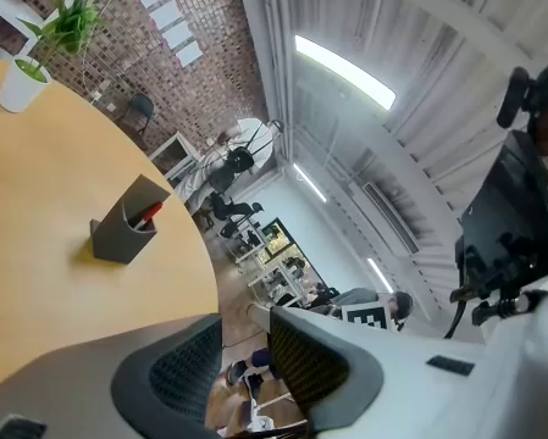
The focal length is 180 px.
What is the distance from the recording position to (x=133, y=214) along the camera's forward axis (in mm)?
294

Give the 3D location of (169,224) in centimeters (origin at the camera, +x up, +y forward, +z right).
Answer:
(-1.8, 57.9, -36.5)

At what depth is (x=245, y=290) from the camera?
320.1 cm

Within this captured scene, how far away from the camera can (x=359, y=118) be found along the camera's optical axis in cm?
226.9

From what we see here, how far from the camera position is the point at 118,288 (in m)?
0.251

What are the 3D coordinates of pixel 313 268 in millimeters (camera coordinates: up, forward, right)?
(-1271, 4696, 1024)

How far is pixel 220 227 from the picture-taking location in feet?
12.132

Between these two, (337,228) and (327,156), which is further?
(337,228)

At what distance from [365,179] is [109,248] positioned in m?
3.821

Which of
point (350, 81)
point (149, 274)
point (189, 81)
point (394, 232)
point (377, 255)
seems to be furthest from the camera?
point (377, 255)

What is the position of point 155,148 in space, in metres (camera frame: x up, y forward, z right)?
(1.165, 2.465, -1.849)

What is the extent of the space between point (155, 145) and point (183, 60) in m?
1.346

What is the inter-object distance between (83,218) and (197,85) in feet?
8.965

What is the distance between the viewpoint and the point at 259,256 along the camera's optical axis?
4.773m

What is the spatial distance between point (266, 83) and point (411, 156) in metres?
2.513

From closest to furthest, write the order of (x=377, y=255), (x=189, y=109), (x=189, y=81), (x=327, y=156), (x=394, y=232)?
(x=189, y=81)
(x=189, y=109)
(x=394, y=232)
(x=327, y=156)
(x=377, y=255)

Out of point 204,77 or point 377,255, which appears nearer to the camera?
point 204,77

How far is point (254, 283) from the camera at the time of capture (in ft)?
12.978

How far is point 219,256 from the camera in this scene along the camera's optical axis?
10.211 ft

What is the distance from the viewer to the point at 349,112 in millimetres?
2307

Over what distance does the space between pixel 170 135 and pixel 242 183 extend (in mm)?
2576

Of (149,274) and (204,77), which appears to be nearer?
(149,274)

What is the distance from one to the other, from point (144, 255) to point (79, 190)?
21.4 centimetres
